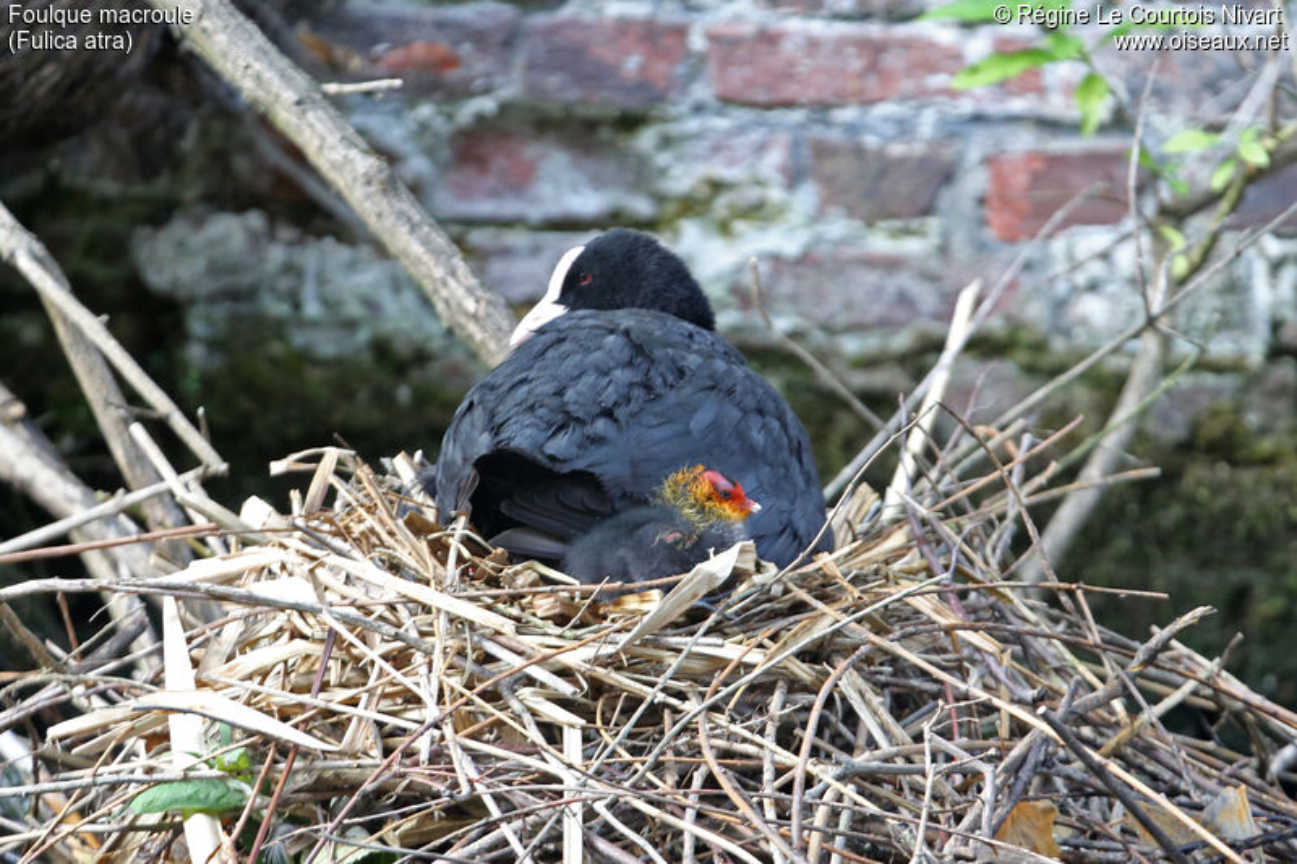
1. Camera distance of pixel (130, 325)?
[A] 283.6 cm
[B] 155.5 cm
B
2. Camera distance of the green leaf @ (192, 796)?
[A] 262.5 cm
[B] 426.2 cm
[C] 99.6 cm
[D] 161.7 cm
C
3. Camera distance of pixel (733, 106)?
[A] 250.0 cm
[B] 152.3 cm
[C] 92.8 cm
B
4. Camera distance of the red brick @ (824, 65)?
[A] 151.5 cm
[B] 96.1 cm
A
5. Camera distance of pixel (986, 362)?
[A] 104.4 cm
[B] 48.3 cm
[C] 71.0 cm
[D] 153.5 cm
D
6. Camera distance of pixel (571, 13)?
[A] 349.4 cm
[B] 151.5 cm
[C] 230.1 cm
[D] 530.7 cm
B
